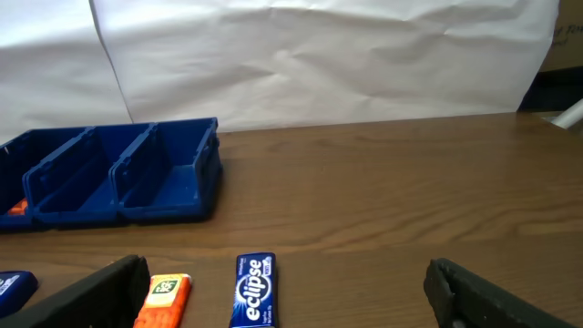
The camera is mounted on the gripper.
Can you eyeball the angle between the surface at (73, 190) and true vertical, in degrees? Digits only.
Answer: 3
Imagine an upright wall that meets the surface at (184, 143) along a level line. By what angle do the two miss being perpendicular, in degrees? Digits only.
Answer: 89
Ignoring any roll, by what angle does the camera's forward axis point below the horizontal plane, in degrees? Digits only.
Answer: 30
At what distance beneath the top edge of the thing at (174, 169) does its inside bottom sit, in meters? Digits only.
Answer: 0.080
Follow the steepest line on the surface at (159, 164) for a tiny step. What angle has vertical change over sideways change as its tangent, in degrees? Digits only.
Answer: 88
